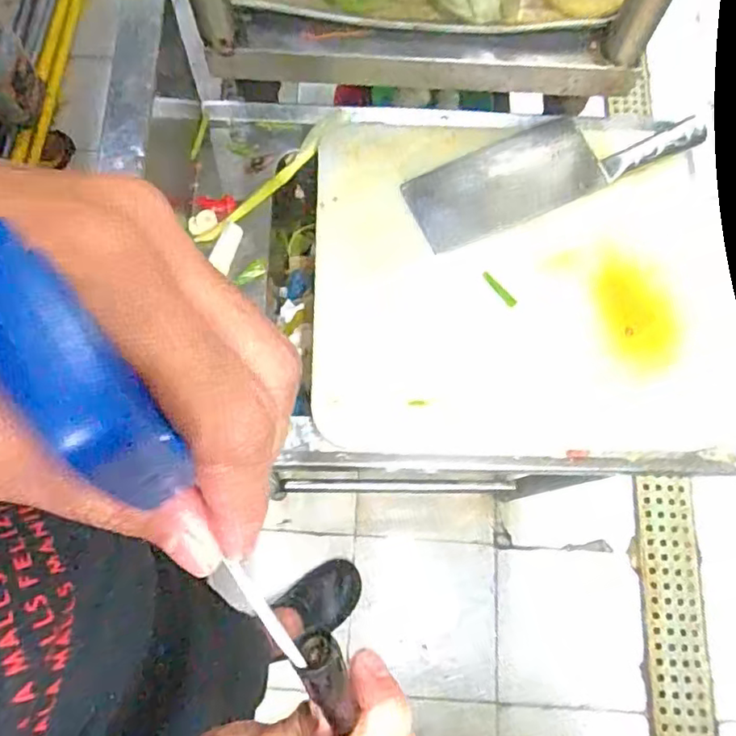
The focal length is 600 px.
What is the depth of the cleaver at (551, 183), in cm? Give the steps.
Endpoints: (423, 233), (695, 115)
Actual size ≈ 30.7 cm
Size in pixels = √((695 − 423)² + (233 − 115)²) = 296 px
Depth = focal length × actual size / size in pixels = 600 × 30.7 / 296 = 62.2 cm
